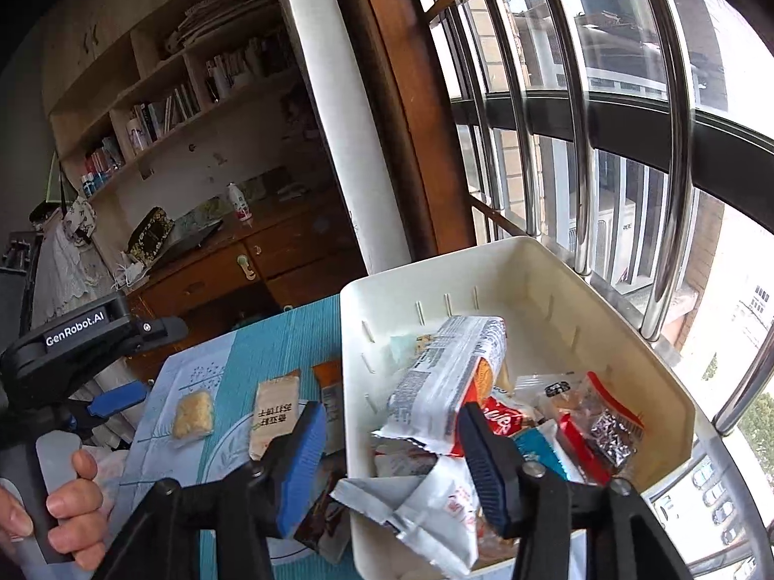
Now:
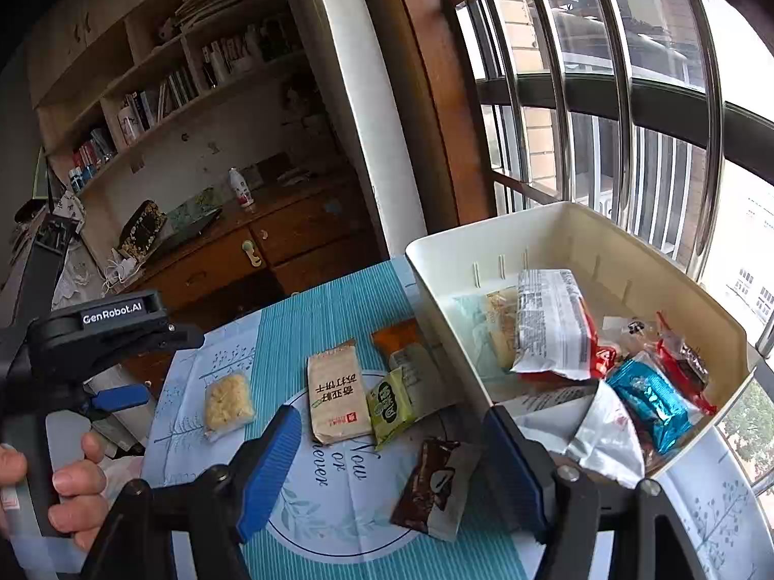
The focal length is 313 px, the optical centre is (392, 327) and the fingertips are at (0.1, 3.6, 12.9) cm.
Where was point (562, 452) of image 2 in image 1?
[380, 522]
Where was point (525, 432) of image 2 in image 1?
[353, 496]
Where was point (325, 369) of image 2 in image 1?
[270, 395]
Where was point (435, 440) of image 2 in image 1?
[340, 474]
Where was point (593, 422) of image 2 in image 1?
[415, 503]
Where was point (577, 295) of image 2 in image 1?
[482, 354]
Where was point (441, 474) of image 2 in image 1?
[335, 505]
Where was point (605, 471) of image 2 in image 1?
[421, 550]
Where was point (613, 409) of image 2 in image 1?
[445, 495]
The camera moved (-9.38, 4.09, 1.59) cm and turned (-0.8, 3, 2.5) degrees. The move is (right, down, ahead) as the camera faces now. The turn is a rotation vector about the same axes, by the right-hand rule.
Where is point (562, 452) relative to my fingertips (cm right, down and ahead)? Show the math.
Same point in image 1: (380, 522)
Lens distortion: too large to triangulate
Estimated depth ≈ 12.9 cm
Right of the camera ≈ 8.4 cm
Down from the camera ≈ 6.2 cm
Offset = (right, down, depth) - fingertips = (8.4, 6.2, 12.9) - (0.1, 3.6, 12.9) = (8.3, 2.6, 0.0) cm
Between the fingers? no
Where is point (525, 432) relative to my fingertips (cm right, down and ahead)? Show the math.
Same point in image 1: (353, 496)
Lens distortion: too large to triangulate
Estimated depth ≈ 14.8 cm
Right of the camera ≈ 7.1 cm
Down from the camera ≈ 5.6 cm
Offset = (right, down, depth) - fingertips = (7.1, 5.6, 14.8) - (0.1, 3.6, 12.9) = (7.0, 2.0, 1.9) cm
Between the fingers? no
